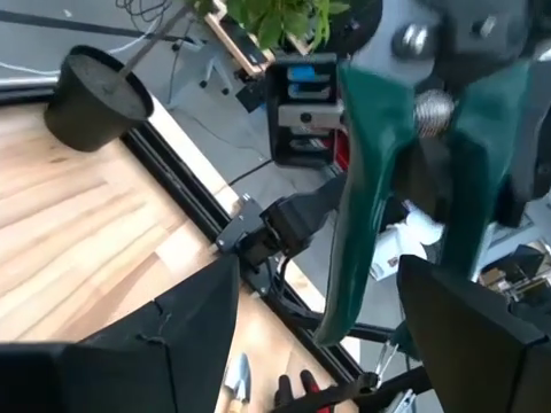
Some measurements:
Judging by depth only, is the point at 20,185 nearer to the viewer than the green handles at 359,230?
nope
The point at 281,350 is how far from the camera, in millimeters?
612 mm.
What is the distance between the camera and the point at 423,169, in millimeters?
Roughly 113 mm from the viewpoint.
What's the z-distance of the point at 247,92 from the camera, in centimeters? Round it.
It's roughly 201 cm from the lens.
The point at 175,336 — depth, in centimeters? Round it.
That's 6 cm.
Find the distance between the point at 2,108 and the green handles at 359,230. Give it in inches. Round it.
The distance is about 20 in.
